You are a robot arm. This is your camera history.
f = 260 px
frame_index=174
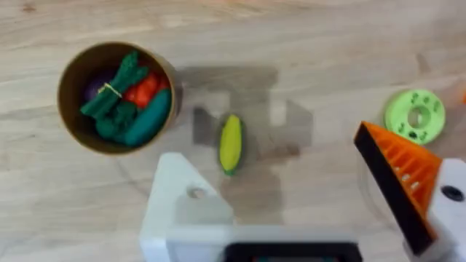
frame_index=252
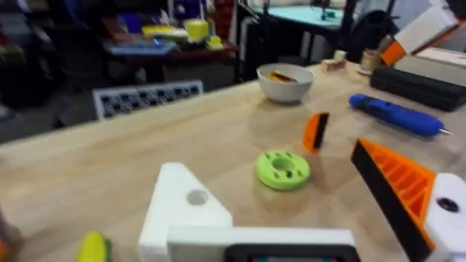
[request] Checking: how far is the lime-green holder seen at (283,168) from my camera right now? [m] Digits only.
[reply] 0.463
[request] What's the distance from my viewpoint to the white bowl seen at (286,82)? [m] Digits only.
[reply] 0.705
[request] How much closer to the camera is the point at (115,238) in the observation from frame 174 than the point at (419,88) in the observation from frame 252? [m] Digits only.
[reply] 0.292
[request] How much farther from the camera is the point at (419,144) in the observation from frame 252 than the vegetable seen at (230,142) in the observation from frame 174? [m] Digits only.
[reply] 0.143
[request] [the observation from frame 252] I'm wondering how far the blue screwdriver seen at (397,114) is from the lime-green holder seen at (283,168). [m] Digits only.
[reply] 0.326
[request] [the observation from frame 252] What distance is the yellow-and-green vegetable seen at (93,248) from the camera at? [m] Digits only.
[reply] 0.297
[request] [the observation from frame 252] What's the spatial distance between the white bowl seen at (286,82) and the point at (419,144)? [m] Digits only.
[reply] 0.331
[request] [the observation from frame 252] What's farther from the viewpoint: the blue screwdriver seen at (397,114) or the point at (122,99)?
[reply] point at (122,99)
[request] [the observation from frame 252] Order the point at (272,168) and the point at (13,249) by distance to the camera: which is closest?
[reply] point at (13,249)
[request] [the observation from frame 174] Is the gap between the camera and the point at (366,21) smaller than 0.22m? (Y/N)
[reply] N
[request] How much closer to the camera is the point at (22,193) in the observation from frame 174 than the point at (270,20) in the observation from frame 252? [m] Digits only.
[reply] 1.801
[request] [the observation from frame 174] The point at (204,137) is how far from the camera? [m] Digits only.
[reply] 0.430
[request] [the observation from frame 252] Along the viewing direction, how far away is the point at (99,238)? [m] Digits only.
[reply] 0.311
